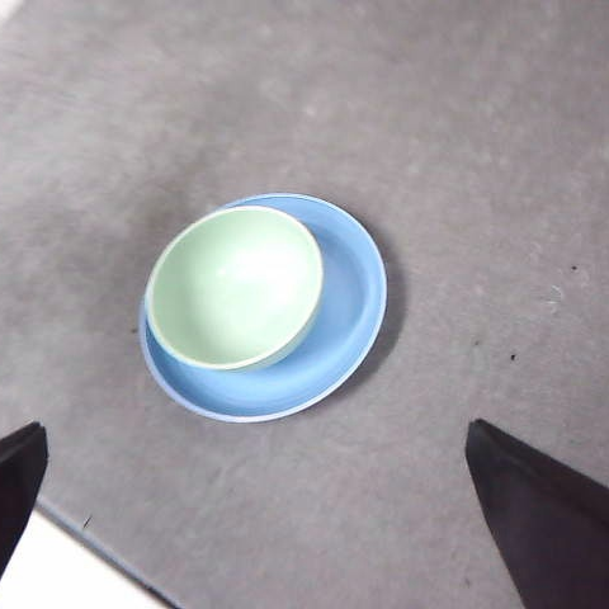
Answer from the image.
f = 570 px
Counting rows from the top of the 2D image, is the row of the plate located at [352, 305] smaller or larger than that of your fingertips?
Smaller

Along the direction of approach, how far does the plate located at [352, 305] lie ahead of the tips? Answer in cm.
Approx. 30.1 cm

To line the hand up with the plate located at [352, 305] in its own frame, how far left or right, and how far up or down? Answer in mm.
73 mm to the right, then 87 mm down

